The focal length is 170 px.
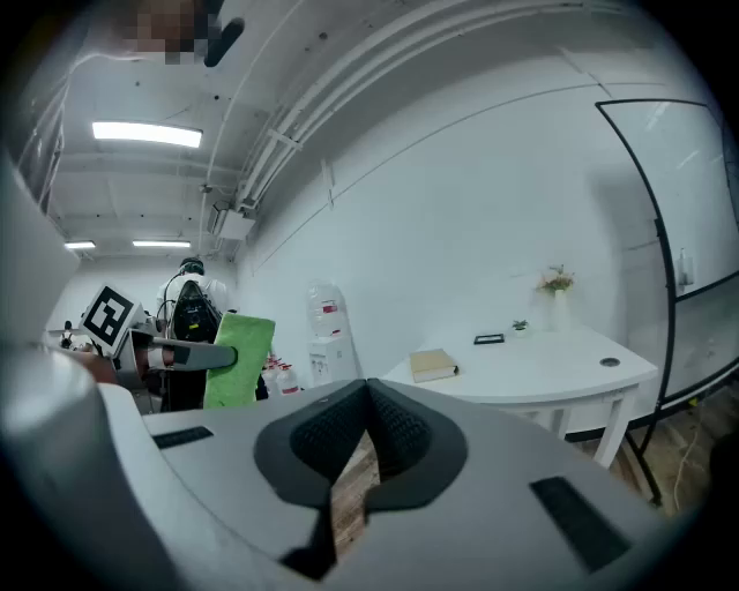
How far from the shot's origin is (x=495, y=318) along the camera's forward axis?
847mm

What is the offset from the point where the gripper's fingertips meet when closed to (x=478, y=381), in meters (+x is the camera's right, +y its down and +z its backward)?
(0.364, 0.237, -0.364)

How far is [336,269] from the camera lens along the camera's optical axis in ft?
5.502

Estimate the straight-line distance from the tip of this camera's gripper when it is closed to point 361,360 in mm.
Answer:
1516

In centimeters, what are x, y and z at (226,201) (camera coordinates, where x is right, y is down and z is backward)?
(-256.0, -164.2, -243.6)

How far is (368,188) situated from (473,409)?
64.00 inches

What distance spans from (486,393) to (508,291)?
0.657 metres

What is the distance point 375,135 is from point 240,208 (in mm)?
2667

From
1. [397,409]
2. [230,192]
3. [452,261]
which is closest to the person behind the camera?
[397,409]

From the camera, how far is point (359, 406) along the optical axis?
96 millimetres

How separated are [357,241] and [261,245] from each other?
2.650 m

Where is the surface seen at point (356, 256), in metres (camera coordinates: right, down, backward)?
(-0.104, -0.307, -1.504)

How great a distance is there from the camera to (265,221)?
118.13 inches

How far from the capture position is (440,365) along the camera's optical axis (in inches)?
23.41

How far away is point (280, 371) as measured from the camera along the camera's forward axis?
2062mm

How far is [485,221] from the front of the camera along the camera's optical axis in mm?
855

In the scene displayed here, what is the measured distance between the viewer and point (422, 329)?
1138 mm

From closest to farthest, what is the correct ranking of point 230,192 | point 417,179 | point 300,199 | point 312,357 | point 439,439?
1. point 439,439
2. point 417,179
3. point 312,357
4. point 300,199
5. point 230,192

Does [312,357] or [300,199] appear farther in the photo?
[300,199]

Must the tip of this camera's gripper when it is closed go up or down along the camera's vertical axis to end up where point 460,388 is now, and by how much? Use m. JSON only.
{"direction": "down", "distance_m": 0.248}

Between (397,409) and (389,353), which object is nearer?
(397,409)

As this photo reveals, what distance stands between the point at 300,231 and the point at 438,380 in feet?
7.247

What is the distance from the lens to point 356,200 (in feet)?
4.869

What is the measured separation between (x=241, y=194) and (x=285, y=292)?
1694mm

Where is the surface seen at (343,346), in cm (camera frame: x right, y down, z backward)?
(-21.8, 49.0, -149.7)

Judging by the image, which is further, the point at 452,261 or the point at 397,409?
the point at 452,261

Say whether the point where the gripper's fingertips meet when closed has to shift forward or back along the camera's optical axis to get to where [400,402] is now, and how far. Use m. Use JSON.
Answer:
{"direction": "back", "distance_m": 0.028}
